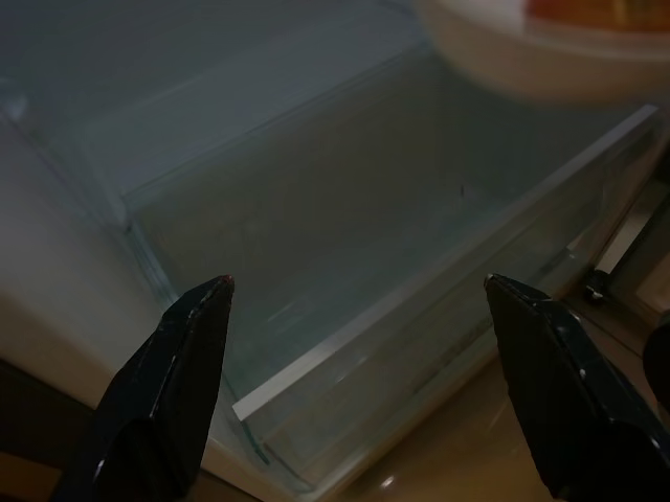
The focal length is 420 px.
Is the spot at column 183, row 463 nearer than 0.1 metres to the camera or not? yes
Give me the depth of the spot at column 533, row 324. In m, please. Its depth is about 0.083 metres.
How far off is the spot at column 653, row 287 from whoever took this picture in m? 0.557 metres, roughly.
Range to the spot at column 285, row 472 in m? It's about 0.358 metres away.
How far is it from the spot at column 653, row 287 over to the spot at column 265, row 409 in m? Around 0.558 metres, point to point.
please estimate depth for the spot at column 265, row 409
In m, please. That's 0.266 metres.
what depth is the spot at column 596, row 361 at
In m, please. Its depth is about 0.071 metres.
